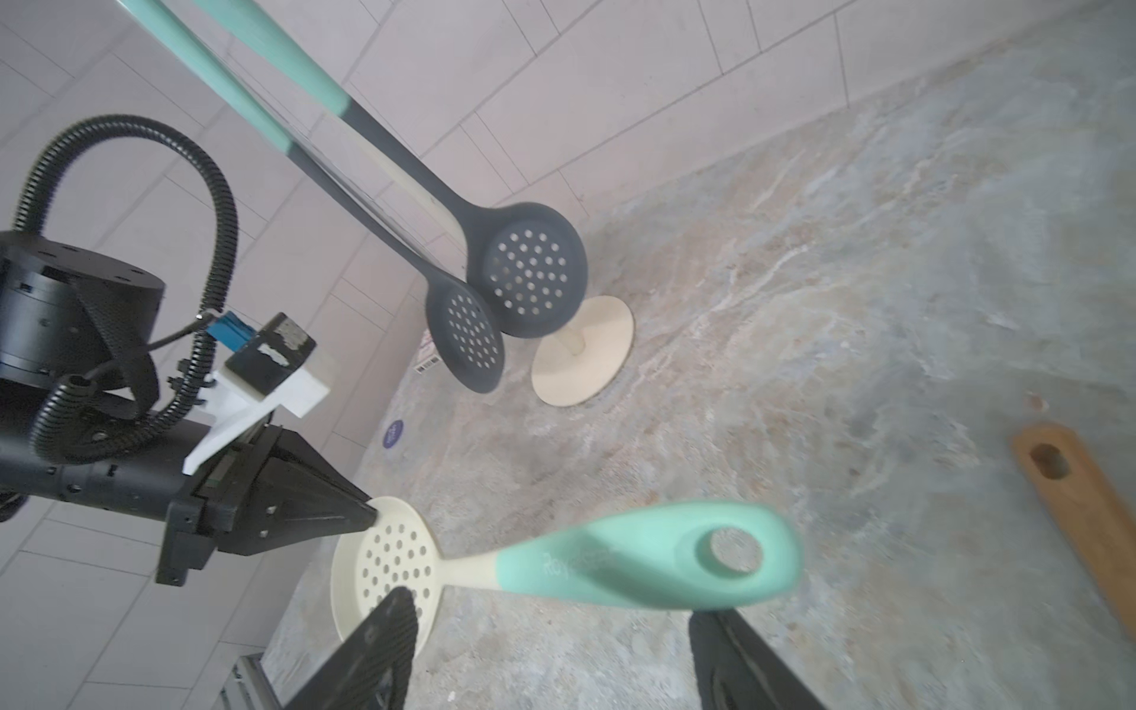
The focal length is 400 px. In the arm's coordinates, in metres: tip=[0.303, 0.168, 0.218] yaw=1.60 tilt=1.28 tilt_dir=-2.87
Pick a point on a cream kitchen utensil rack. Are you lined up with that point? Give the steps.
Cream kitchen utensil rack: at (584, 358)
Going straight down, the gripper lands at: (789, 693)
Gap right in the image ≈ -0.110 m
Gap up in the image ≈ 0.294 m
Image right, in the arm's axes = (cos(yaw), sin(yaw)) = (cos(1.60), sin(1.60)) = (-0.029, 1.000)
Image up, in the arm's axes = (-sin(yaw), cos(yaw)) = (-1.000, -0.029)
Move = gap right * image right + gap up * image up = -0.110 * (-0.029, 1.000) + 0.294 * (-1.000, -0.029) = (-0.291, -0.119) m
Goal = tip + move = (0.303, 0.168) + (-0.291, -0.119) = (0.012, 0.049) m
Distance to move = sqrt((-0.291)^2 + (-0.119)^2) = 0.314 m
Lined up (within 0.02 m)? 0.314 >= 0.02, so no
